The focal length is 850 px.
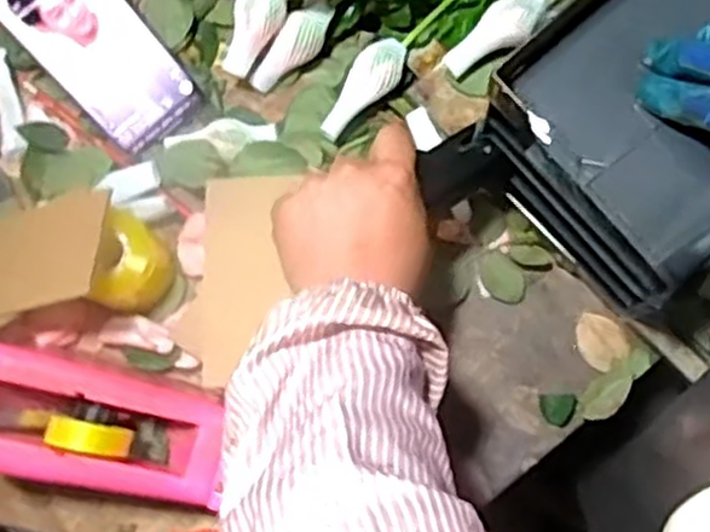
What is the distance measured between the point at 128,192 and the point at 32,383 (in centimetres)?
15.9

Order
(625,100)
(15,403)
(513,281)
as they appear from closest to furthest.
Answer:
(625,100) < (15,403) < (513,281)

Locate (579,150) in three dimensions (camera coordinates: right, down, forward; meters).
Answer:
(0.123, -0.063, 0.452)

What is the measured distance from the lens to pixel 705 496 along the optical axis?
14.36 inches

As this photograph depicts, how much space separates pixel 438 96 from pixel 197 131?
0.593ft

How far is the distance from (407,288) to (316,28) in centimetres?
25.1

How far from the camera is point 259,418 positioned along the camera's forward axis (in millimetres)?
393

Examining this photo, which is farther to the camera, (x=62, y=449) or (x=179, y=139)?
(x=179, y=139)

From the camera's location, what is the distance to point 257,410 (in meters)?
0.394

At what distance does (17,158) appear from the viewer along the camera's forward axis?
25.32 inches

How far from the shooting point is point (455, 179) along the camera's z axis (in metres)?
0.562

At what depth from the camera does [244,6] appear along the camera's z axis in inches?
23.34

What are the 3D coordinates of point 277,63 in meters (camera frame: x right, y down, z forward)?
(-0.057, -0.151, 0.628)

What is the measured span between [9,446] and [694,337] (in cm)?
43.5

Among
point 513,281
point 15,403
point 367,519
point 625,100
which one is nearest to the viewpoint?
point 367,519

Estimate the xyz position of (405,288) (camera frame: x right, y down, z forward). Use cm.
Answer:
(2.8, 1.1, 45.7)

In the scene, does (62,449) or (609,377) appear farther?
(609,377)

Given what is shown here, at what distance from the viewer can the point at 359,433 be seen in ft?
1.173

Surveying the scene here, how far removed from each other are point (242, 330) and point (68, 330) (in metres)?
0.131

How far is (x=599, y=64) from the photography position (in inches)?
18.67

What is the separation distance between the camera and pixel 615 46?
18.77 inches

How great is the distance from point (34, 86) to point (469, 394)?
0.394m

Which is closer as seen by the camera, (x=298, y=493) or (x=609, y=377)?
(x=298, y=493)
